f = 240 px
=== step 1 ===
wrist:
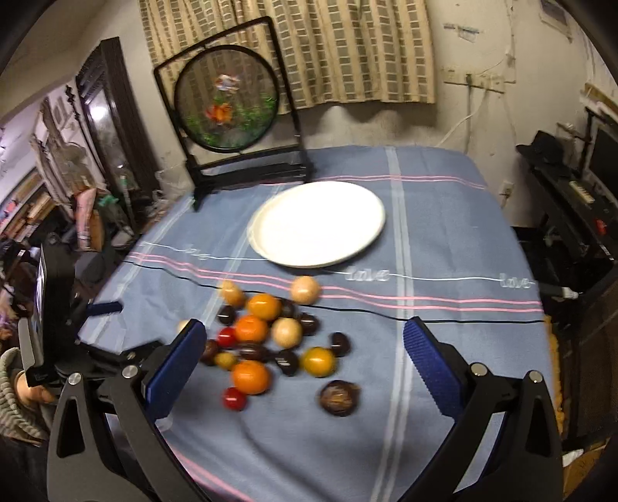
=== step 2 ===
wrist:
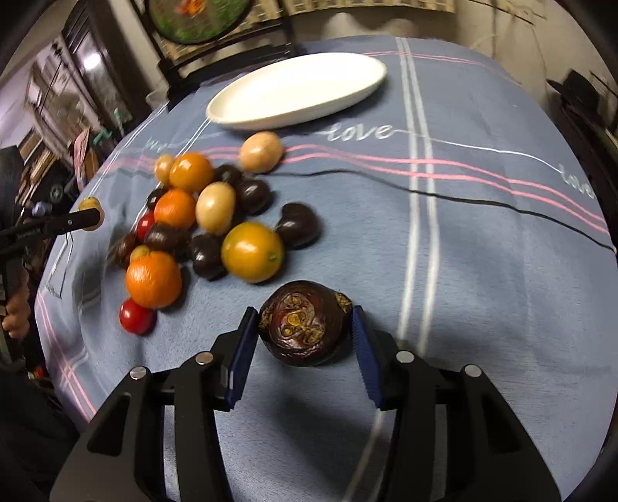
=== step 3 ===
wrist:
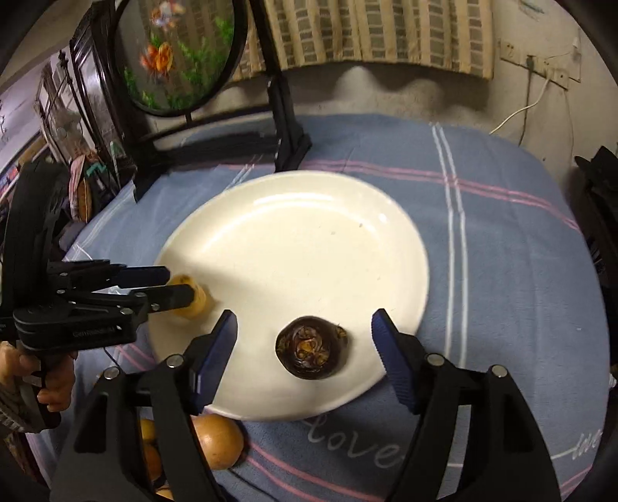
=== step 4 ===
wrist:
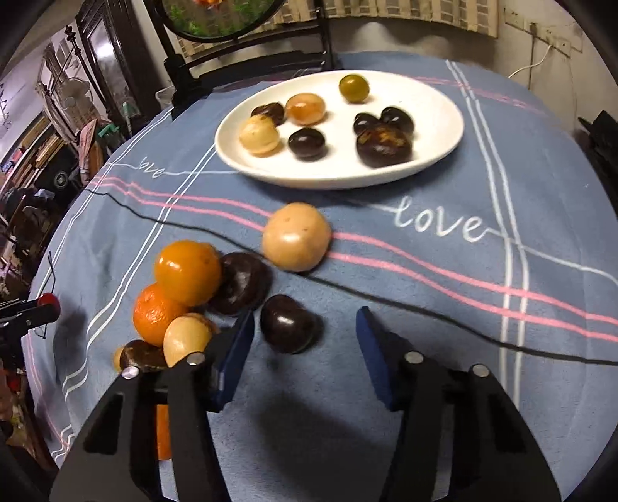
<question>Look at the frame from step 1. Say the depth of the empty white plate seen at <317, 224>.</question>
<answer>0.468 m</answer>
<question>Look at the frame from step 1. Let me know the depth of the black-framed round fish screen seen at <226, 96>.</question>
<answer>0.469 m</answer>
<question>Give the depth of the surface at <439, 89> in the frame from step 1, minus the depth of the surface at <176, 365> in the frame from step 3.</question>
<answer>0.708 m</answer>
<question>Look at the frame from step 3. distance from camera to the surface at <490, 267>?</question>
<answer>0.166 m</answer>
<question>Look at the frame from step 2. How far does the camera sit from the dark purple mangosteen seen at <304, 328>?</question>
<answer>0.102 m</answer>
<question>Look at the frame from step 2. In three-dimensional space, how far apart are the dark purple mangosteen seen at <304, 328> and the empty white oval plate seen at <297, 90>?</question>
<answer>0.334 m</answer>
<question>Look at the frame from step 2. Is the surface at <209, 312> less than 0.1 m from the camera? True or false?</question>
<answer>false</answer>
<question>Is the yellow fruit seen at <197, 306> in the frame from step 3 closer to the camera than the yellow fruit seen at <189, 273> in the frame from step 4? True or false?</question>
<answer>false</answer>
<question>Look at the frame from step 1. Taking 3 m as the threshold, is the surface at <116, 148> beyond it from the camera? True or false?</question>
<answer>false</answer>
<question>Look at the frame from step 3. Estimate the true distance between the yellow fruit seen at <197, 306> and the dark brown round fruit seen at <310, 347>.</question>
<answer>0.105 m</answer>
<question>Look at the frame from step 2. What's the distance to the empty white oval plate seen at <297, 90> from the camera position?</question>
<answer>0.293 m</answer>
